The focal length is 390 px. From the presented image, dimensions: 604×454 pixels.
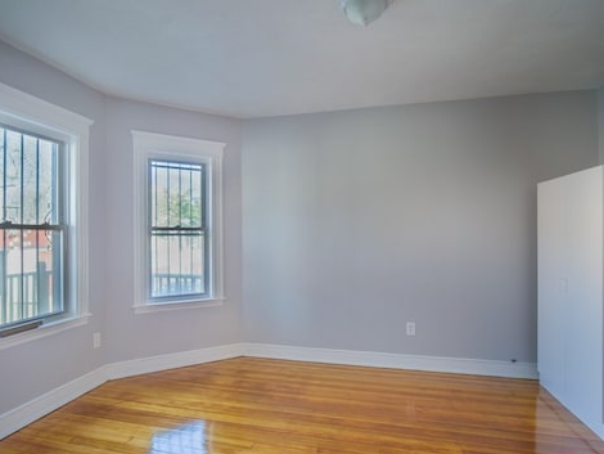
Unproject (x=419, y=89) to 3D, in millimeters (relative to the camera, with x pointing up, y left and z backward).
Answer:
(1202, -1015, -3563)

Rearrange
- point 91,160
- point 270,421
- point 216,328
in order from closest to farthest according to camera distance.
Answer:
1. point 270,421
2. point 91,160
3. point 216,328

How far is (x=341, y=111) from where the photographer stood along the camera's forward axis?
410cm

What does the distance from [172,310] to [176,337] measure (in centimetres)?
28

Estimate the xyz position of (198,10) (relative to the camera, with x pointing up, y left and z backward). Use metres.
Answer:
(1.23, 0.60, -2.22)

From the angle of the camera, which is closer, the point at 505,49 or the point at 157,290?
the point at 505,49

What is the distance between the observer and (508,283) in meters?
3.76

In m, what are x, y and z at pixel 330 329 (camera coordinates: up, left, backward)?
(-1.07, -0.29, -4.07)

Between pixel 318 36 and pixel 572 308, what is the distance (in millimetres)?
2625

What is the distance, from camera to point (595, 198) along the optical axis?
2.72 meters

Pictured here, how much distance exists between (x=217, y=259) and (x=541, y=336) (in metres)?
3.03

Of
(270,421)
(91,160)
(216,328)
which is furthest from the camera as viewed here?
(216,328)

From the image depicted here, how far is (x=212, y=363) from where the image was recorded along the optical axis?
12.9ft

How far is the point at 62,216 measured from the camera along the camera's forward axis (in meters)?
3.05

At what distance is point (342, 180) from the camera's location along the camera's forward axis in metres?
4.10

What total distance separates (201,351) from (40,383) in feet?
4.95

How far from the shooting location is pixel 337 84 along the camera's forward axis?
11.1 ft

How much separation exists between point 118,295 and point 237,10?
2.59 meters

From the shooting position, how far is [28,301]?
2.73 m

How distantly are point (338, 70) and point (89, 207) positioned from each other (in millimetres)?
2336

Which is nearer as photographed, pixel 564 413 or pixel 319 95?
pixel 564 413

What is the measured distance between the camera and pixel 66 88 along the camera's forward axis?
297 centimetres

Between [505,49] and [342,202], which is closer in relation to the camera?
[505,49]
